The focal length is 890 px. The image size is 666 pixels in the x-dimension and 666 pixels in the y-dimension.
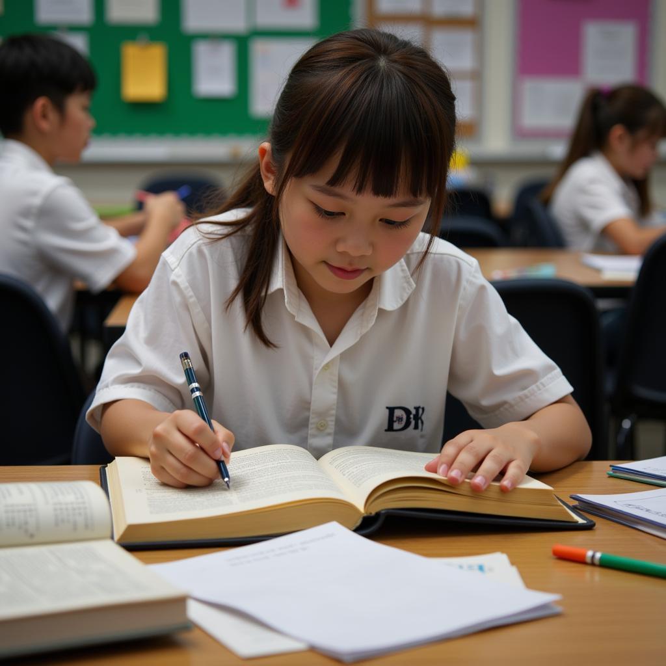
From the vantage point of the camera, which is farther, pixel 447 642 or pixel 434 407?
pixel 434 407

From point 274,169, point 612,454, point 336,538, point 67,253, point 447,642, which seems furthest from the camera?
point 612,454

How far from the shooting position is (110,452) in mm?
1152

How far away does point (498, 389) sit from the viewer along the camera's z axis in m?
1.29

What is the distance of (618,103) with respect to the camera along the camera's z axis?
3332 millimetres

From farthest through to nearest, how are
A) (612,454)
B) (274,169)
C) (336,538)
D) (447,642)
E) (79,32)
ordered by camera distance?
1. (79,32)
2. (612,454)
3. (274,169)
4. (336,538)
5. (447,642)

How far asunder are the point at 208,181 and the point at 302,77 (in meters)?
3.55

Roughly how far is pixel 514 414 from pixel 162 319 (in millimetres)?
522

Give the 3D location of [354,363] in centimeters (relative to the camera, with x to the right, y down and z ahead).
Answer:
(3, 5, 130)

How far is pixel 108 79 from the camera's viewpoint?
506cm

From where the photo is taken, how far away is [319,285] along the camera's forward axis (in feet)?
4.27

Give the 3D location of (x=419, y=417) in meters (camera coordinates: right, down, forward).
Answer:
(0.13, 0.13, 1.34)

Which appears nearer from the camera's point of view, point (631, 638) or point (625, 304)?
point (631, 638)

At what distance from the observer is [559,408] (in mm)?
1238

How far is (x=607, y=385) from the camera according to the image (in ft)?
7.84

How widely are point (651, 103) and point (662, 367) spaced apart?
1534 mm

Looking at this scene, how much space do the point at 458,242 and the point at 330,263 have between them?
1.78m

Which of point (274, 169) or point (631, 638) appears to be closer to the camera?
point (631, 638)

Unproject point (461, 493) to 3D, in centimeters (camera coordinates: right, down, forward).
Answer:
(13, 17, 92)

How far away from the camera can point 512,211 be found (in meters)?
4.69

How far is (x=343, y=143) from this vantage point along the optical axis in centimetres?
106

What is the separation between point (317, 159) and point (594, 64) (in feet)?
16.0

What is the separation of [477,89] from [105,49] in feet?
7.25
